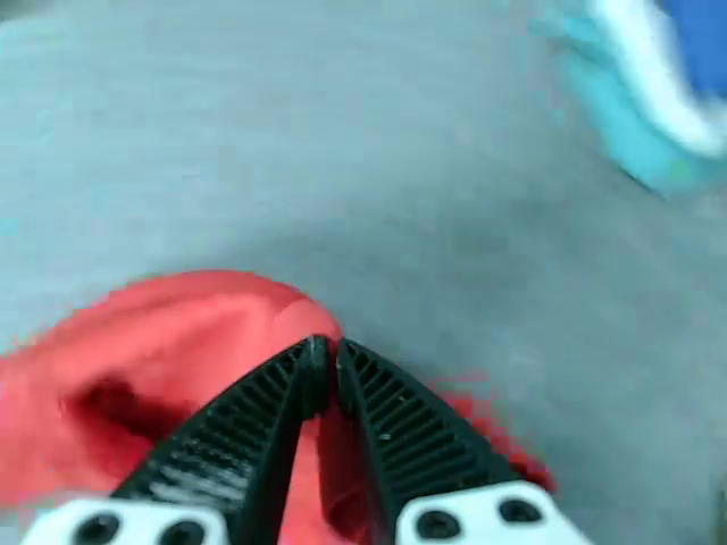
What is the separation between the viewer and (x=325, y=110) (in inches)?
14.79

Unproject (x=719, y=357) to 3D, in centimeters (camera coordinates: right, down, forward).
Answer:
(21.0, 5.1, 29.4)

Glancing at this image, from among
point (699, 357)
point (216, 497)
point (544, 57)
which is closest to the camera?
point (216, 497)

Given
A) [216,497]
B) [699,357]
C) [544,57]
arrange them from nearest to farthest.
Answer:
1. [216,497]
2. [699,357]
3. [544,57]

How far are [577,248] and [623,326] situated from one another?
0.053 m

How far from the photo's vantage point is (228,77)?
0.398 meters

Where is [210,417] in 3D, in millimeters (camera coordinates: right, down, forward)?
(-27, 28, 99)

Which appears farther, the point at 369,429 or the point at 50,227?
the point at 50,227

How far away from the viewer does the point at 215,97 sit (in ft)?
1.297

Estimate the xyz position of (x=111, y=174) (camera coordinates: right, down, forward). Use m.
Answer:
(-0.181, -0.071, 0.394)

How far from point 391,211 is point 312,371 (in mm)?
236

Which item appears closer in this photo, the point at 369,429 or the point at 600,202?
the point at 369,429

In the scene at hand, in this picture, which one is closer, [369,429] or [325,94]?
[369,429]

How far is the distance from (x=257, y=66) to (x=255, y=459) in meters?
0.363

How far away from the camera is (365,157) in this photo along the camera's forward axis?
36.1 cm

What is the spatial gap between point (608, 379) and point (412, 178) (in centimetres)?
17.2

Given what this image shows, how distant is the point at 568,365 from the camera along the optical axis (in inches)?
12.05

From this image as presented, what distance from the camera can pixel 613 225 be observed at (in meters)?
0.321

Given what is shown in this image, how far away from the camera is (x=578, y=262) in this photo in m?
0.319

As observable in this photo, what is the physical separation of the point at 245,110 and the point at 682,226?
303 millimetres

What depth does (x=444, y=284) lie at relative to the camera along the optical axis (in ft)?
1.080

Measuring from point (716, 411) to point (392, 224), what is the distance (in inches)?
8.46

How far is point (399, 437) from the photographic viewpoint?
96mm
